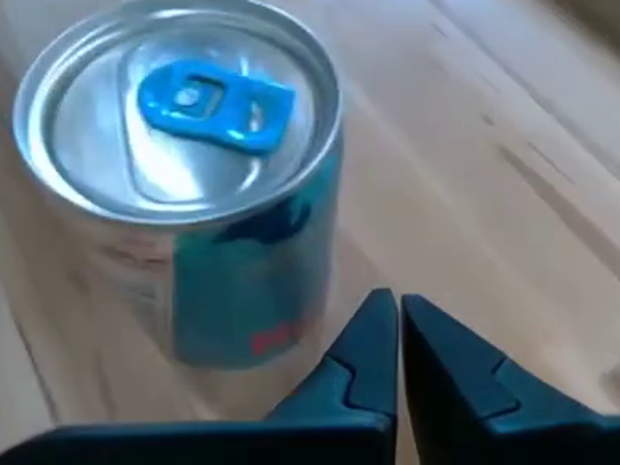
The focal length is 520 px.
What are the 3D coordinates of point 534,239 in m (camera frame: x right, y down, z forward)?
(0.103, 0.003, 0.228)

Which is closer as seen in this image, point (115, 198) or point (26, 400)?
point (115, 198)

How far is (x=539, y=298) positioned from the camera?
8.40 inches

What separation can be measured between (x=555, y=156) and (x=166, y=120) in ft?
0.680

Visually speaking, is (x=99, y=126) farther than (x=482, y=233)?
No

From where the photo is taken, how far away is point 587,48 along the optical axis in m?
0.298

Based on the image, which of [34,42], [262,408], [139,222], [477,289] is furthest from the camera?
[34,42]

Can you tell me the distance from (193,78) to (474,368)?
9.1cm

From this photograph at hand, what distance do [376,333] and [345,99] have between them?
0.208 m

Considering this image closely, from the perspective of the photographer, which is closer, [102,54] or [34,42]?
[102,54]

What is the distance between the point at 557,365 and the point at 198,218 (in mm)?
160

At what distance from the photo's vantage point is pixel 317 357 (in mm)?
201

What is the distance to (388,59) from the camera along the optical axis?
288 millimetres

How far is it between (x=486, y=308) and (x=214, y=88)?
147mm

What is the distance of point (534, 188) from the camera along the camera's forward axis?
243mm

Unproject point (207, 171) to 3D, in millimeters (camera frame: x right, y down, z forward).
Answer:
(-22, -14, 117)

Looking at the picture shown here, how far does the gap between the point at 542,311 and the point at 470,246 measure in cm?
4.1

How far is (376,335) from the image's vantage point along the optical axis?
8.0cm

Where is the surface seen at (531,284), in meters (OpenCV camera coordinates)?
(0.097, 0.023, 0.217)

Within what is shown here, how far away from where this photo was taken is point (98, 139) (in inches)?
4.70

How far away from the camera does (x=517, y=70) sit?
11.24 inches

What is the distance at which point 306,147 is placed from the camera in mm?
118

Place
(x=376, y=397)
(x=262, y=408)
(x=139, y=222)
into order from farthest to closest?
(x=262, y=408)
(x=139, y=222)
(x=376, y=397)
